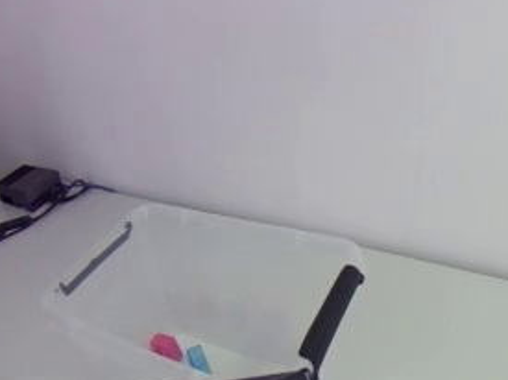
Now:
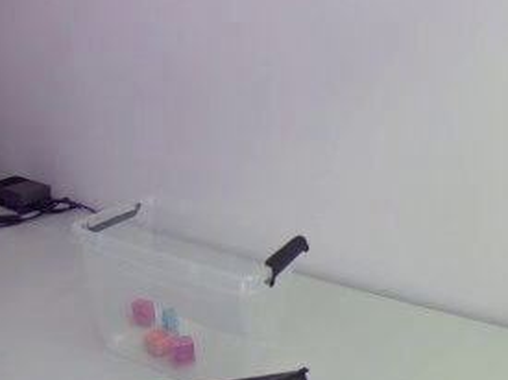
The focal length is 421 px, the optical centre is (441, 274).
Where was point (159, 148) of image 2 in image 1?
[166, 111]
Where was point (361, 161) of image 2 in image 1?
[425, 105]
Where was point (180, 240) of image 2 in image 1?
[192, 259]
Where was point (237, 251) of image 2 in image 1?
[267, 272]
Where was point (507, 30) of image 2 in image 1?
out of view
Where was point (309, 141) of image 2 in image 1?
[352, 83]
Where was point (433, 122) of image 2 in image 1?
out of view
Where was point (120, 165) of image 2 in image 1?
[128, 136]
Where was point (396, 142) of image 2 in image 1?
[472, 79]
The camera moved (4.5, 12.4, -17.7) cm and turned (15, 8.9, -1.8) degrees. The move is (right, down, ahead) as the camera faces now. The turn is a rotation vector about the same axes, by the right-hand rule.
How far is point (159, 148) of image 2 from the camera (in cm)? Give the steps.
In image 1: (166, 111)
Lens distortion: too large to triangulate
Depth by eye ≈ 75.4 cm
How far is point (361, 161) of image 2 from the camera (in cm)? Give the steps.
In image 1: (425, 105)
Lens distortion: too large to triangulate
Depth by eye ≈ 74.7 cm
